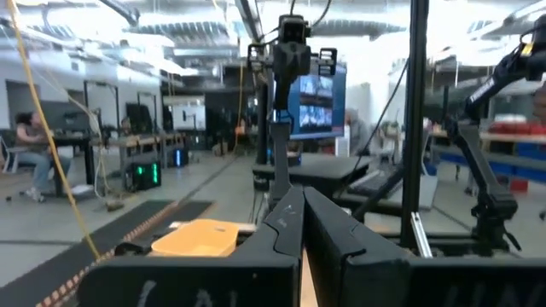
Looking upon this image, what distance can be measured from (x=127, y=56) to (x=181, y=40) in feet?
3.478

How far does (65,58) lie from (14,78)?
0.798 meters

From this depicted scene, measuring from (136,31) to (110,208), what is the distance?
3.065m

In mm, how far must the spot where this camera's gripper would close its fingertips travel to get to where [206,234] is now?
707

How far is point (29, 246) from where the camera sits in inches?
99.44

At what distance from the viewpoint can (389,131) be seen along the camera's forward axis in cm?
582.3

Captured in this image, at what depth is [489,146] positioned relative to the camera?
409.9 centimetres

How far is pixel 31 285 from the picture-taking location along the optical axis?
1948mm

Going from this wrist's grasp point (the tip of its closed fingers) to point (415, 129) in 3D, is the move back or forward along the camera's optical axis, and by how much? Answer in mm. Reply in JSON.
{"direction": "forward", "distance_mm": 625}

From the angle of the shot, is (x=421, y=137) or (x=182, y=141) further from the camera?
(x=182, y=141)

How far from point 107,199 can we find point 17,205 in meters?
1.043

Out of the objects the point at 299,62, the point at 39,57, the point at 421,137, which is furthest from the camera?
the point at 39,57

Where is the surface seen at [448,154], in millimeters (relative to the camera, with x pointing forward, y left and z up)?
(4984, -3150, 21)

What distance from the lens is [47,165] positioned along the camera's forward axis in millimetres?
3732

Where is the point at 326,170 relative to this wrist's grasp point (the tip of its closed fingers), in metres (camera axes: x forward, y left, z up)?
(1.084, -0.211, -0.046)

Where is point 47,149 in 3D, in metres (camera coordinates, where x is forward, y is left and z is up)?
(3.731, 3.112, 0.086)

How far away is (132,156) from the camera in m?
4.602

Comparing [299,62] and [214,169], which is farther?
[214,169]

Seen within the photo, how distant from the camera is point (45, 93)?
14.221 feet

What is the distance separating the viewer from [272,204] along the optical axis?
2.592 ft

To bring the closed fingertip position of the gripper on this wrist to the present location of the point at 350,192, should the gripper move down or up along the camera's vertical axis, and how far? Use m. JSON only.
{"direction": "down", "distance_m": 0.123}

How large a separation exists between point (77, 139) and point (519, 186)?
662.2 centimetres

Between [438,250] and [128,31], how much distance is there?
18.168 ft

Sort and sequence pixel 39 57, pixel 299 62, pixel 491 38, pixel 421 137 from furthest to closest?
1. pixel 491 38
2. pixel 39 57
3. pixel 421 137
4. pixel 299 62

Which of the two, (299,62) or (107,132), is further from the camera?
(107,132)

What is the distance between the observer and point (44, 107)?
352.6 cm

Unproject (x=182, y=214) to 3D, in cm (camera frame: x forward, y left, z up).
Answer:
(335.7, 113.2, -71.3)
